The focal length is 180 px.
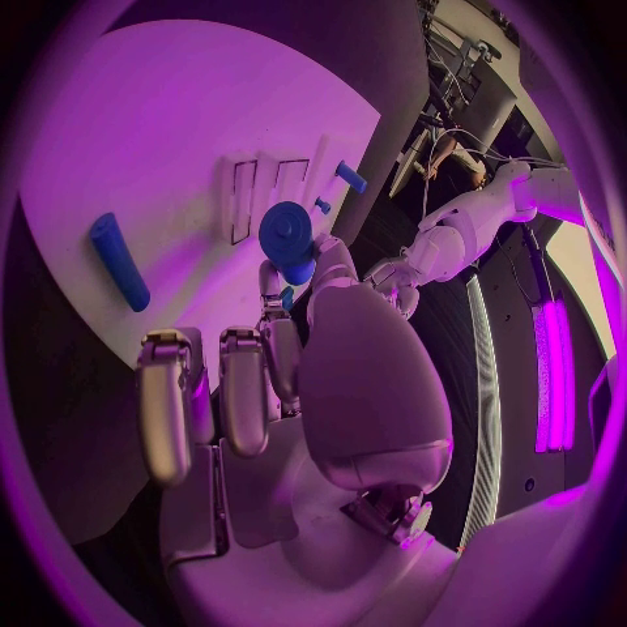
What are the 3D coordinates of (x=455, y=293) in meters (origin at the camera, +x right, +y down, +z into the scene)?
(1.861, -0.197, 1.767)

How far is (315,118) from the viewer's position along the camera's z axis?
4.89 inches

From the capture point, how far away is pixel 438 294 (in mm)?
1572

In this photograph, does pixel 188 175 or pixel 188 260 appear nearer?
pixel 188 175

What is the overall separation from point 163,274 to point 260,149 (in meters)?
0.101

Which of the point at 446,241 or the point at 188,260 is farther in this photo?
the point at 446,241

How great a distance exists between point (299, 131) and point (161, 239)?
130 mm

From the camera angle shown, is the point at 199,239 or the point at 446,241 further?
the point at 446,241

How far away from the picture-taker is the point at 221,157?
0.284 feet

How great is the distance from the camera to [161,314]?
11.3cm

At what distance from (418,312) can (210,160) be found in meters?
1.605

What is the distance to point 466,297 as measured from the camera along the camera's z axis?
1.886 metres

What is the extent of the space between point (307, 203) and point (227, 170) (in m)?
0.130

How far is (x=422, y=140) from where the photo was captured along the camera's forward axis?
3.368 ft

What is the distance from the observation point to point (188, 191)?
8.2 cm

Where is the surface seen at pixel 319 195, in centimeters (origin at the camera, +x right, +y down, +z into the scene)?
(1.5, -12.8, 21.9)

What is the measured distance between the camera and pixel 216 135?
0.243 feet
